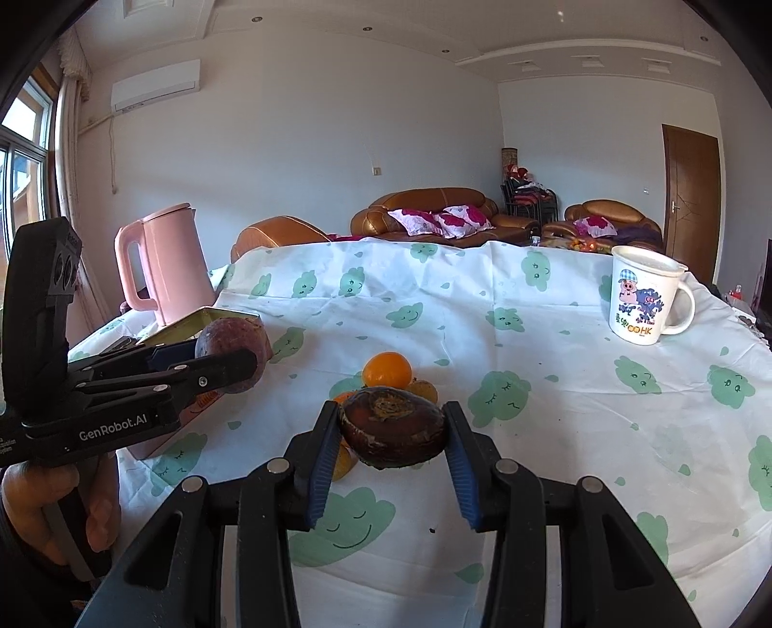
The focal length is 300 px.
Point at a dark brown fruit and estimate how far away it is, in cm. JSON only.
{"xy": [390, 426], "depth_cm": 9.9}
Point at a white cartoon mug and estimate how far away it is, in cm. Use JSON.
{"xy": [636, 286], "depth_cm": 23.3}
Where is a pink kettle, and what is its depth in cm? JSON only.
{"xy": [164, 236], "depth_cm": 39.8}
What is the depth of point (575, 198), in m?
3.320
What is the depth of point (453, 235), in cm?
262.2
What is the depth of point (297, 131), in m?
2.164
